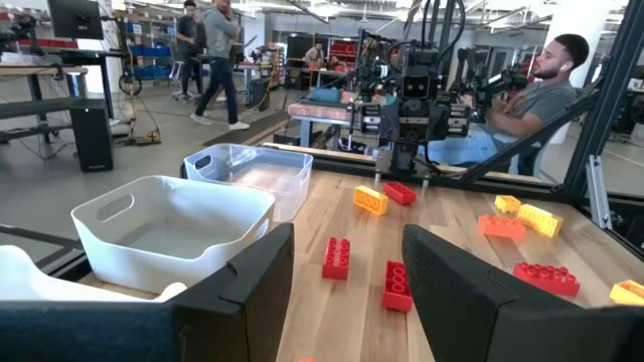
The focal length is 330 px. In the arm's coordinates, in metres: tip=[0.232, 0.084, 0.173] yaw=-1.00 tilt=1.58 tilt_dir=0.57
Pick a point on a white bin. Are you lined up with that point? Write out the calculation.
White bin: pixel (164, 229)
Spot straight below the gripper: below the image
Offset right in the image ~ -0.227 m
Offset up in the image ~ 0.316 m
Image right, in the arm's axes = (cos(yaw), sin(yaw)) = (cos(-1.00), sin(-1.00)) = (0.540, -0.841)
Image up, in the arm's axes = (-sin(yaw), cos(yaw)) = (0.841, 0.540)
Move = offset right * image right + offset up * image up = -0.227 * (0.540, -0.841) + 0.316 * (0.841, 0.540) = (0.143, 0.362) m
Goal = tip + move = (0.232, 0.084) + (0.143, 0.362) = (0.375, 0.446) m
Length of the move = sqrt(0.143**2 + 0.362**2) = 0.389 m
Lined up (within 0.02 m)? 0.389 >= 0.02, so no
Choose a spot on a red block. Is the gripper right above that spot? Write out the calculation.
Red block: pixel (550, 278)
Spot straight below the gripper: below the image
Offset right in the image ~ 0.280 m
Offset up in the image ~ 0.240 m
Image right, in the arm's axes = (cos(yaw), sin(yaw)) = (cos(-1.00), sin(-1.00)) = (0.540, -0.841)
Image up, in the arm's axes = (-sin(yaw), cos(yaw)) = (0.841, 0.540)
Move = offset right * image right + offset up * image up = 0.280 * (0.540, -0.841) + 0.240 * (0.841, 0.540) = (0.353, -0.106) m
Goal = tip + move = (0.232, 0.084) + (0.353, -0.106) = (0.585, -0.022) m
Length of the move = sqrt(0.353**2 + (-0.106)**2) = 0.369 m
Lined up (within 0.02 m)? 0.369 >= 0.02, so no
